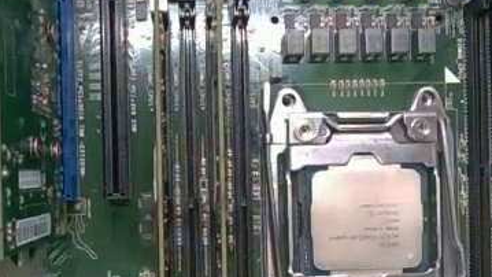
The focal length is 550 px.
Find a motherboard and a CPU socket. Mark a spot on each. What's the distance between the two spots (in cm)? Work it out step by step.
Motherboard: pixel (141, 126), depth ≈ 21.3 cm
CPU socket: pixel (363, 250), depth ≈ 21.0 cm
Difference in the image plane ≈ 9.9 cm
Depth difference = 21.3 - 21.0 = 0.3 cm
Total distance = √(difference in the image plane² + depth difference²) = √(9.9² + 0.3²) = 9.9 cm
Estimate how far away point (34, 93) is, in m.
0.171
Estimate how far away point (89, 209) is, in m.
0.213
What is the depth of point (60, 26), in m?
0.203
